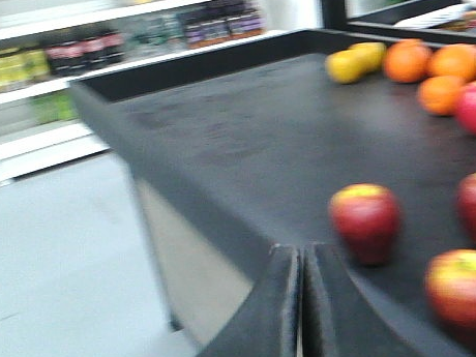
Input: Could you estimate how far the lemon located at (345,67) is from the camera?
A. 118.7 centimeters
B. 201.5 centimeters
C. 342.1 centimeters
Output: A. 118.7 centimeters
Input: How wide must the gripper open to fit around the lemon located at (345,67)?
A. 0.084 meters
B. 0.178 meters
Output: A. 0.084 meters
